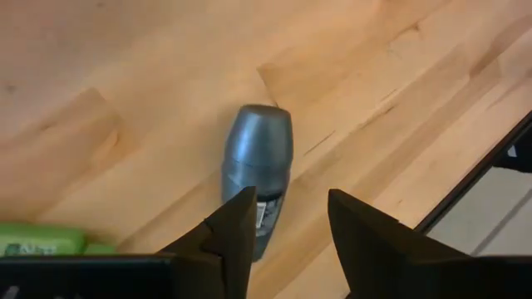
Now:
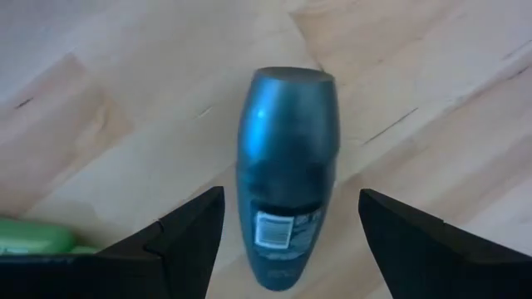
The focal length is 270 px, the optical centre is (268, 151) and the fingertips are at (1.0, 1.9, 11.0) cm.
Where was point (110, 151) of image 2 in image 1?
[119, 164]
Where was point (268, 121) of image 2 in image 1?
[250, 141]
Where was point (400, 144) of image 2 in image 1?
[325, 155]
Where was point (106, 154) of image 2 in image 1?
[116, 166]
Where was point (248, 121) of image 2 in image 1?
[235, 141]
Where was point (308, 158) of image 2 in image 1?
[277, 164]
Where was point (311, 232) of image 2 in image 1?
[275, 214]
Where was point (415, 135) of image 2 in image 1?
[334, 149]
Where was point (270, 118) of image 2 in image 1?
[252, 139]
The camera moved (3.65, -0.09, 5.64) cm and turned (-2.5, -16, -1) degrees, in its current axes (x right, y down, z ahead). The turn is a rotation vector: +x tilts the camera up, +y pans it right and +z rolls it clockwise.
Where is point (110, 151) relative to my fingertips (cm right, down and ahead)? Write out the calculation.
Match in image 1: (119, 164)
Lens distortion: small
Without the rotation = (119, 164) rotated by (2.5, 16, 1) degrees = (206, 150)
Parallax in x = 206 - 110 = 96 px
Pixels from centre = 206 - 268 = -62 px
Depth = (focal length * move right - pixels from centre * move ahead) / parallax = (270 * 3.65 - (-62) * 5.64) / 96 = (985.5 - (-349.68)) / 96 = 1335.18 / 96 = 13.9 cm
Right of the camera = (x - centre x) * depth / focal length = (110 - 268) * 13.9 / 270 = -8.1 cm
Down from the camera = (y - centre y) * depth / focal length = (151 - 151) * 13.9 / 270 = 0.0 cm
From the fingertips = (right, down, depth) - fingertips = (-8.1, 0.0, 13.9) - (1.0, 1.9, 11.0) = (-9.1, -1.9, 2.9) cm
Is that point where the fingertips would close? no
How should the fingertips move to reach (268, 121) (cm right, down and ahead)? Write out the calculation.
Match in image 1: (250, 141)
Lens distortion: small
Without the rotation = (250, 141) rotated by (2.5, 16, 1) degrees = (327, 129)
Parallax in x = 327 - 268 = 59 px
Pixels from centre = 327 - 268 = 59 px
Depth = (focal length * move right - pixels from centre * move ahead) / parallax = (270 * 3.65 - 59 * 5.64) / 59 = (985.5 - 332.76) / 59 = 652.74 / 59 = 11.1 cm
Right of the camera = (x - centre x) * depth / focal length = (268 - 268) * 11.1 / 270 = 0.0 cm
Down from the camera = (y - centre y) * depth / focal length = (121 - 151) * 11.1 / 270 = -1.2 cm
From the fingertips = (right, down, depth) - fingertips = (0.0, -1.2, 11.1) - (1.0, 1.9, 11.0) = (-1.0, -3.1, 0.1) cm
Is that point where the fingertips would close? no
